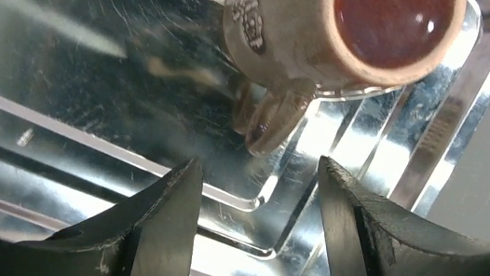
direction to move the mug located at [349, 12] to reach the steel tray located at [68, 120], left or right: left
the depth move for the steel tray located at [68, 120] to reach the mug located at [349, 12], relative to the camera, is closer
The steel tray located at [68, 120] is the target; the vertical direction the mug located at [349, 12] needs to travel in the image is down.
